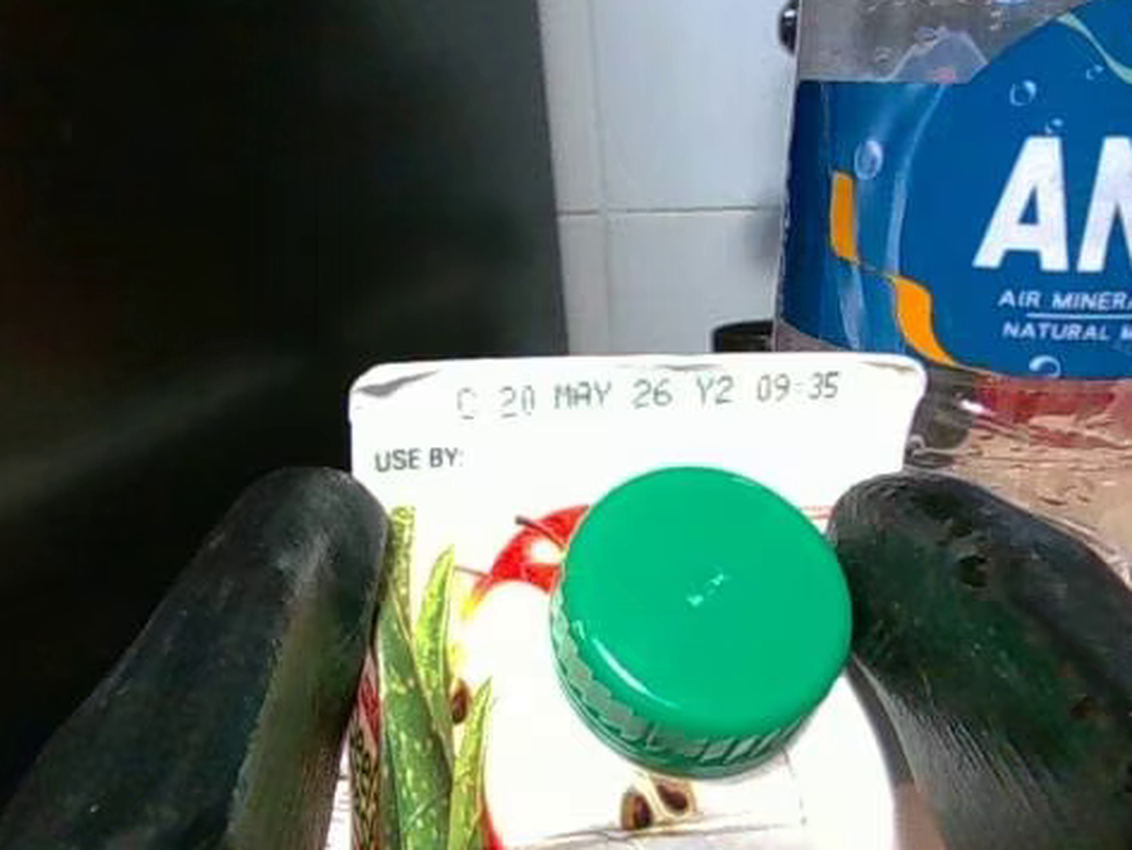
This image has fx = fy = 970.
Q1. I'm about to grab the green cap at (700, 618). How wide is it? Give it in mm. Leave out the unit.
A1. 27

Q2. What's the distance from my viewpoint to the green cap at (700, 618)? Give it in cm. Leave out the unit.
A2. 8.9

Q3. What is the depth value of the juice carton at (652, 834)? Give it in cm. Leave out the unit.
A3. 9.1

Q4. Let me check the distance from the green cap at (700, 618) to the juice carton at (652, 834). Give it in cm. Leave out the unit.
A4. 2.1

